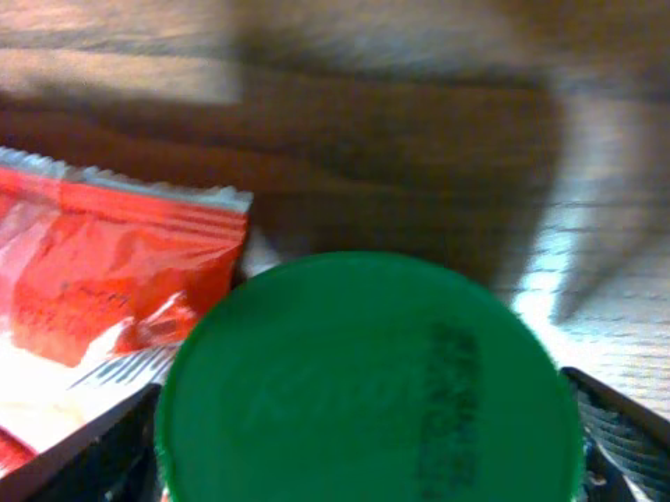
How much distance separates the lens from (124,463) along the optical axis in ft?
0.235

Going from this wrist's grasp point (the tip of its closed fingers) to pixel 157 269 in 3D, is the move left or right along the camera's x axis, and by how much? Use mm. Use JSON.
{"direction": "left", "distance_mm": 34}

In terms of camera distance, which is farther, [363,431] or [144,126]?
[144,126]

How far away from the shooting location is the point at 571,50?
0.223ft

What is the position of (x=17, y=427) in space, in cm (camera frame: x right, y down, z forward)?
(-9.5, 5.3, 13.8)

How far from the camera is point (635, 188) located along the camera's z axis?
3.07 inches

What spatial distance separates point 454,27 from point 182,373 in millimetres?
71

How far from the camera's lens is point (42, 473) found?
0.061m

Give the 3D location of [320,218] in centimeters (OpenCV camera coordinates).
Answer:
(-0.3, -0.7, 10.0)

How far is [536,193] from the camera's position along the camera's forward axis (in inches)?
3.28

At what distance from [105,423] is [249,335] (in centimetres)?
2.6

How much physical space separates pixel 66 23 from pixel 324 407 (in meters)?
0.086

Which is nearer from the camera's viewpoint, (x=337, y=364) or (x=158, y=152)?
(x=337, y=364)

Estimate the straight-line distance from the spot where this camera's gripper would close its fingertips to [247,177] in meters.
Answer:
0.055

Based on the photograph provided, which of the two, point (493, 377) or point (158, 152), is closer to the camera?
point (493, 377)

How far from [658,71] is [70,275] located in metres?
0.104

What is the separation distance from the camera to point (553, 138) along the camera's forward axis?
0.077m

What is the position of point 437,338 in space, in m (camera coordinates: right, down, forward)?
(0.018, 0.015, 0.078)

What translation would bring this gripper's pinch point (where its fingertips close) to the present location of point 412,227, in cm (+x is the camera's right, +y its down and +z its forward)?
(1.3, -3.9, 0.0)

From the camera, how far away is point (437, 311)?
0.081 m

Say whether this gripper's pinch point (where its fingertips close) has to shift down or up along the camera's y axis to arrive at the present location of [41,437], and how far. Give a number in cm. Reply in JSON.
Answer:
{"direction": "down", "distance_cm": 2.1}

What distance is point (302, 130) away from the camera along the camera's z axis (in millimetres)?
88

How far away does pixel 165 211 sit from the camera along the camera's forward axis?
0.081 meters

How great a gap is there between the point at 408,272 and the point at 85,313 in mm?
60

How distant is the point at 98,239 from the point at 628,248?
10.0cm
